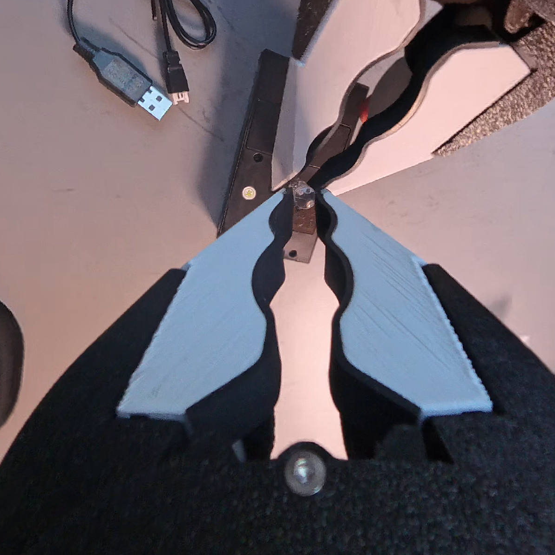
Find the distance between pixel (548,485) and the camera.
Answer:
5.5 centimetres
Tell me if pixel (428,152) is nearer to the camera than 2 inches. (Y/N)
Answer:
N
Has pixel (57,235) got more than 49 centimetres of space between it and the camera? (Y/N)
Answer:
N
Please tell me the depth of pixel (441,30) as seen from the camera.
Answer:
11.3 centimetres
